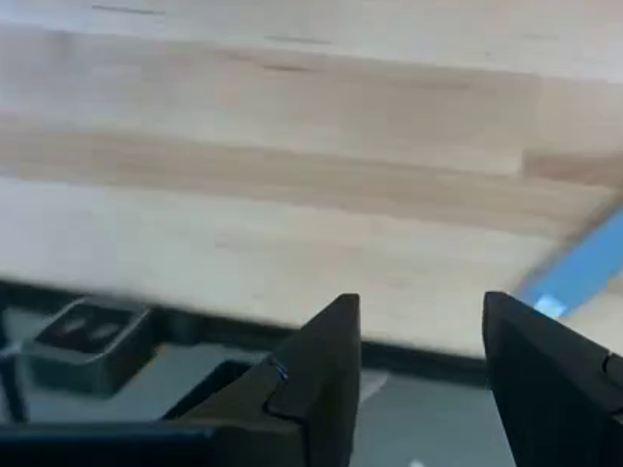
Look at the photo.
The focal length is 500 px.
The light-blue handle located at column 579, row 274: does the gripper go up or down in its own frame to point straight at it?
down
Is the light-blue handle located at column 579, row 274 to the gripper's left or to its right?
right
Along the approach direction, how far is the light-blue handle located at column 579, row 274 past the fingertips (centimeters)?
~11.5 centimeters
